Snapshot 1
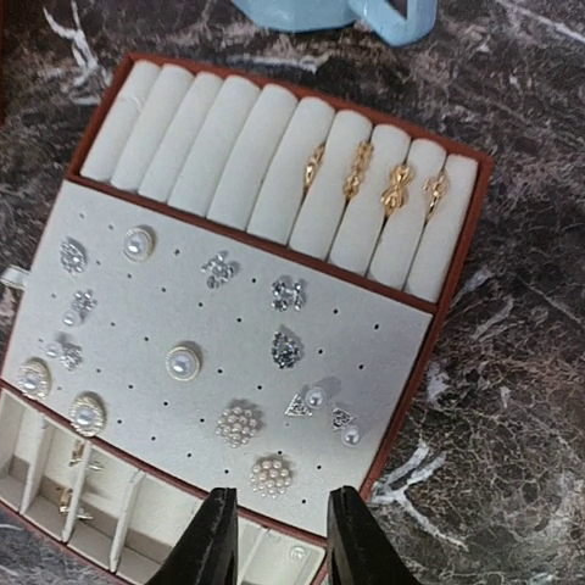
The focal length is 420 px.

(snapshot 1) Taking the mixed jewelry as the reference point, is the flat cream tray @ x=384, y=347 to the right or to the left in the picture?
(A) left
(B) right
(B)
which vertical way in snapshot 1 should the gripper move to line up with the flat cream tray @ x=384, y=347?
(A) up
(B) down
(A)
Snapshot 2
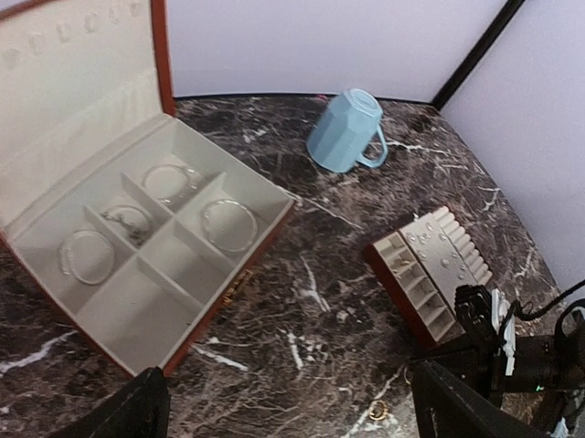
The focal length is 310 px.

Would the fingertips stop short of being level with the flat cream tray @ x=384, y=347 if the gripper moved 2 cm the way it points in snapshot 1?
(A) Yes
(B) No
(A)
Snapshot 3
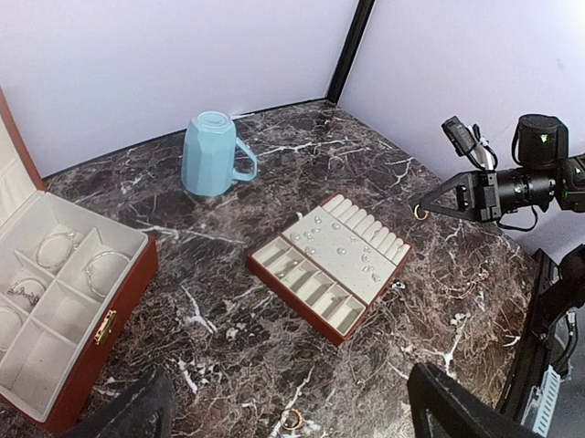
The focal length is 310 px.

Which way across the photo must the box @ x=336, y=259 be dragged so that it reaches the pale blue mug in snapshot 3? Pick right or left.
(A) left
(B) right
(A)
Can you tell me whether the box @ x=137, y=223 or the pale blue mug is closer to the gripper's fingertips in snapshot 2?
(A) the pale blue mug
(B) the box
(B)
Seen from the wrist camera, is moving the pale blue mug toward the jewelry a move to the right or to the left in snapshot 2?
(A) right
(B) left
(B)
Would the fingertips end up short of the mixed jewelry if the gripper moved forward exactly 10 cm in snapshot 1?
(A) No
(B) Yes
(A)
